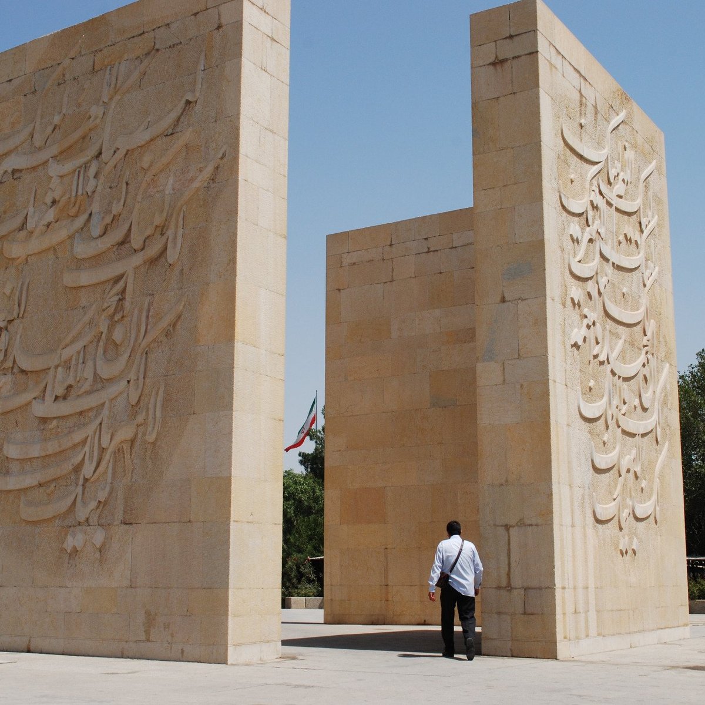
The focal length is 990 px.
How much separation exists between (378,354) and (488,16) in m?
6.26

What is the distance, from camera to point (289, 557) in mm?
30875

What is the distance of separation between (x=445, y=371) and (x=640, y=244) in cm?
371

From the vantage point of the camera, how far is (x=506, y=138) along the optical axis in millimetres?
10305

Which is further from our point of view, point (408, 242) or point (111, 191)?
point (408, 242)

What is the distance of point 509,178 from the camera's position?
10180 mm

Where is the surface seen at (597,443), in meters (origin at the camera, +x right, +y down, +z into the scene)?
(2.63, 0.98, 10.60)

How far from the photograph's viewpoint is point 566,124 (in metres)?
10.7

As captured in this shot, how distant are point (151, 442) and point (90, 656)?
200 centimetres

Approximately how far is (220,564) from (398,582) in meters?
6.90

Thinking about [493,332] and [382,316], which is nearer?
[493,332]

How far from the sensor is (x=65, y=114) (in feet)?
34.2

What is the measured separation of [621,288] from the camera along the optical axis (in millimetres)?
11844

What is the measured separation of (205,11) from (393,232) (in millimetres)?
6856

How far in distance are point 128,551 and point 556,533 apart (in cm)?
396

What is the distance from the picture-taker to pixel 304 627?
14.7 m

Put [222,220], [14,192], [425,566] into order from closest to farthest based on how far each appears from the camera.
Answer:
[222,220] < [14,192] < [425,566]

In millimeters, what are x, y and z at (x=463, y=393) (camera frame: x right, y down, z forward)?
(1658, 611, 14797)

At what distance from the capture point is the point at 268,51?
31.7ft

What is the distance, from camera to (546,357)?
31.3 ft

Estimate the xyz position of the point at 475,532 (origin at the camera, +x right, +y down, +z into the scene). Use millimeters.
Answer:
(1786, 2613, 14344)

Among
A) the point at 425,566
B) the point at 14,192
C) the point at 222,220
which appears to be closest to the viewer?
the point at 222,220

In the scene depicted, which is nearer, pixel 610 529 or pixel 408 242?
pixel 610 529
